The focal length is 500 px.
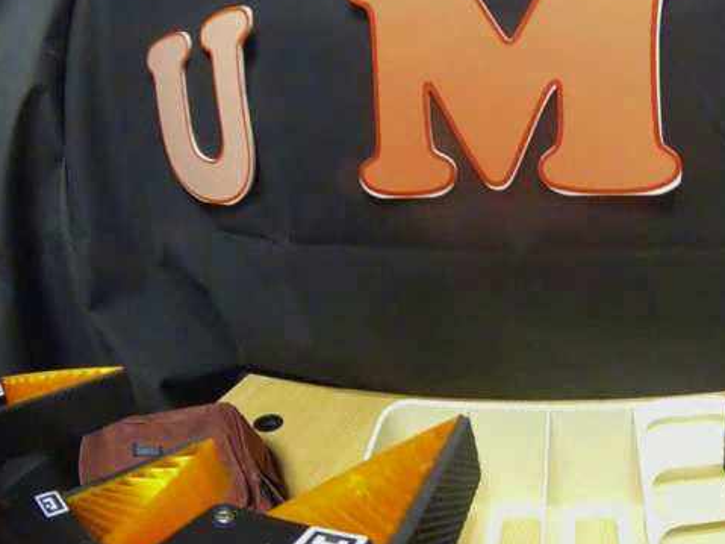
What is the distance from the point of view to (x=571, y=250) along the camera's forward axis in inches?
19.59

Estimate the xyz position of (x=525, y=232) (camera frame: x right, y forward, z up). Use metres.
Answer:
(0.179, 0.511, 0.049)

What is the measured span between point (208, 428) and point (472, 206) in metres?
0.47

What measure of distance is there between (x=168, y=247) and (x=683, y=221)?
32.13 inches

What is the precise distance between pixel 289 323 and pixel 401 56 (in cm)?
47.8

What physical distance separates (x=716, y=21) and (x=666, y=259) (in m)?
0.30

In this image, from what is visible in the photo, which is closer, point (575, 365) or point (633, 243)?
point (633, 243)

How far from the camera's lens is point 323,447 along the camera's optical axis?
697mm

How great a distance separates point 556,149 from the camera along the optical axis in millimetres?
442

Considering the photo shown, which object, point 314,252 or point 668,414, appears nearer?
point 668,414

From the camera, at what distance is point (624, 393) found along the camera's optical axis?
0.59 meters

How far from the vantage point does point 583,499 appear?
44.0 cm

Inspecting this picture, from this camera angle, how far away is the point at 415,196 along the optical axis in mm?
550

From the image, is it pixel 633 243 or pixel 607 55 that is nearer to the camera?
pixel 607 55

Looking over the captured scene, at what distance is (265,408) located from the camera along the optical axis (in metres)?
0.83

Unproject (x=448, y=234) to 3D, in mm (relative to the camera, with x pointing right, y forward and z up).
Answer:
(101, 559, 50)

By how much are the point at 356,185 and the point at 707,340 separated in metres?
0.49

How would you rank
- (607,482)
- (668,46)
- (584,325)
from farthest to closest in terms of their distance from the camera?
(584,325) → (607,482) → (668,46)

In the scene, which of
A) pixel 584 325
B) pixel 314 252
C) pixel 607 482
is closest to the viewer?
pixel 607 482

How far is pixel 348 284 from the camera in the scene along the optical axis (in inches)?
26.54

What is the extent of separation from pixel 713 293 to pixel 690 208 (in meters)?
0.13

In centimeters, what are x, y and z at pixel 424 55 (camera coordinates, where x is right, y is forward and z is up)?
(5.0, 46.7, 25.5)

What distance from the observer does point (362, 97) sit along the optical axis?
0.53 m
